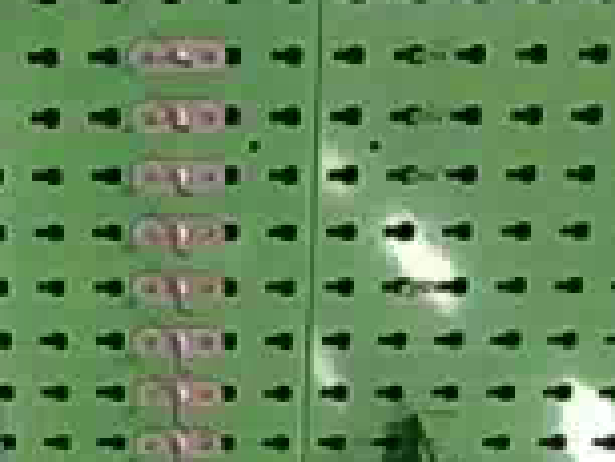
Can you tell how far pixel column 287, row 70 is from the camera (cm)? 71.4 cm
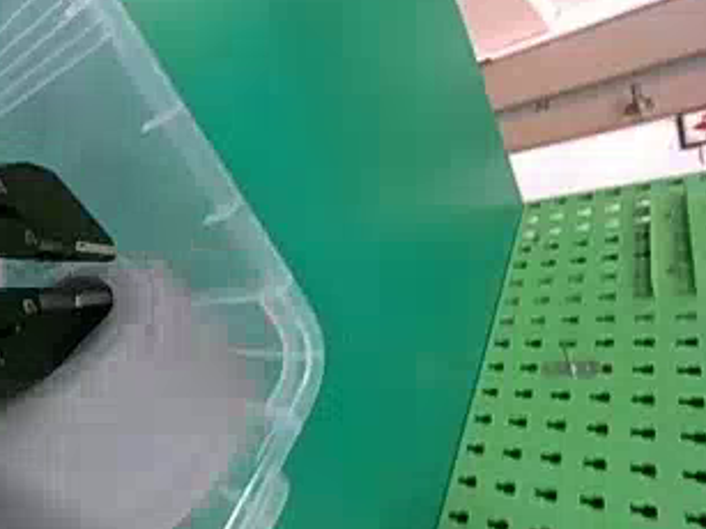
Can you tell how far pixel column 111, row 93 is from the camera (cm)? 19.5 cm
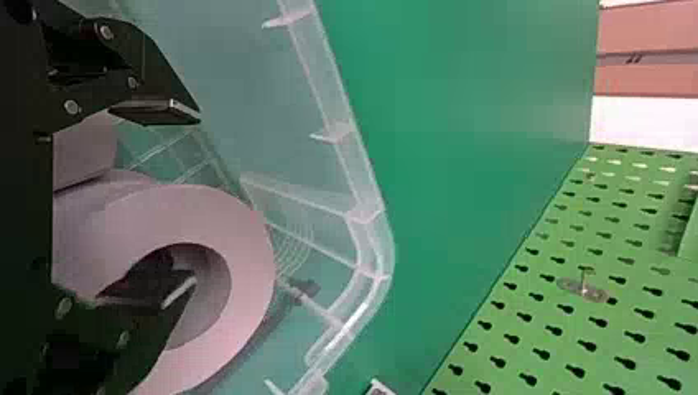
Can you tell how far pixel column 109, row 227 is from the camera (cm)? 12.6 cm
